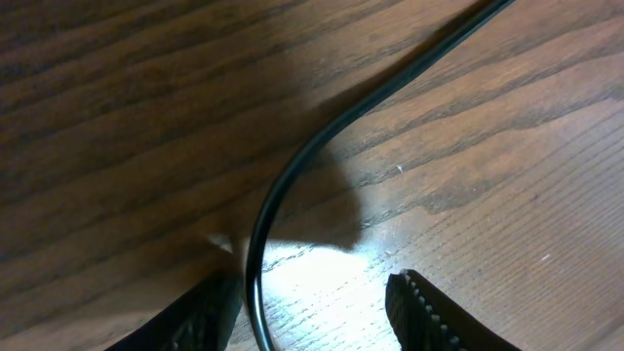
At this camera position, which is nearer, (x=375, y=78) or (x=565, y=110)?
(x=375, y=78)

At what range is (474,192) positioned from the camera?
11.8 centimetres

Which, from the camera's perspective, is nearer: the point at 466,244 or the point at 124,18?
the point at 124,18

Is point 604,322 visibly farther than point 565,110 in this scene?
Yes

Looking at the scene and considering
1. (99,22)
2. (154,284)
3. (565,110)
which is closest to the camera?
(99,22)

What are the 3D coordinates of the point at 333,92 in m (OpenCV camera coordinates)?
(0.005, -0.023, 0.089)

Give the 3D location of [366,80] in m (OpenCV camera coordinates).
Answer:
(0.015, -0.027, 0.091)

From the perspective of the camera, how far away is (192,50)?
2.94 inches

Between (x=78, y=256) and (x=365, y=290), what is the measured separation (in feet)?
0.291

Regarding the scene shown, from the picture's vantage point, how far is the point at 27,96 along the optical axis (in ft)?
0.221

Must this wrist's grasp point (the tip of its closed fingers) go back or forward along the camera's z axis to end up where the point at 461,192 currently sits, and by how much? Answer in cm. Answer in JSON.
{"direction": "forward", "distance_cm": 2.0}

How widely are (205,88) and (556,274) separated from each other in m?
0.176

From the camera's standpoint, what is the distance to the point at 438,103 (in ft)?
0.331

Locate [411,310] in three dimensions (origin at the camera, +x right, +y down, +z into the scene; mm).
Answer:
(26, 36, 83)

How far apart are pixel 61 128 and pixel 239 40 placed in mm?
45

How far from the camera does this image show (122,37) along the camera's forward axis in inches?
2.74

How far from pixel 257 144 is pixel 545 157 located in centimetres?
11.3

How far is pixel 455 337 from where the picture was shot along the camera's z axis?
0.060 metres

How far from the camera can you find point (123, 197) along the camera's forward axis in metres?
0.079

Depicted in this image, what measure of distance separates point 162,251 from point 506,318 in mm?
155

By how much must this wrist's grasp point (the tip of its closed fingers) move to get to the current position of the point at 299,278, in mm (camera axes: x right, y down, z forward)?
(-4, 0, 9)

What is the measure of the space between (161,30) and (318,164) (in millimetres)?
52

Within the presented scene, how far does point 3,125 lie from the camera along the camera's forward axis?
0.222 ft

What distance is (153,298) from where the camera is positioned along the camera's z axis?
0.296 ft

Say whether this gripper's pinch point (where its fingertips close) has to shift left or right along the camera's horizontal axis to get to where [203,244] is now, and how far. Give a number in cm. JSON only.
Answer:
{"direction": "left", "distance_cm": 3.1}

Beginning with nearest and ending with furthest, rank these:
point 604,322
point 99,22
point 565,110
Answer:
1. point 99,22
2. point 565,110
3. point 604,322

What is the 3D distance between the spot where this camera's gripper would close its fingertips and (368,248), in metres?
0.026
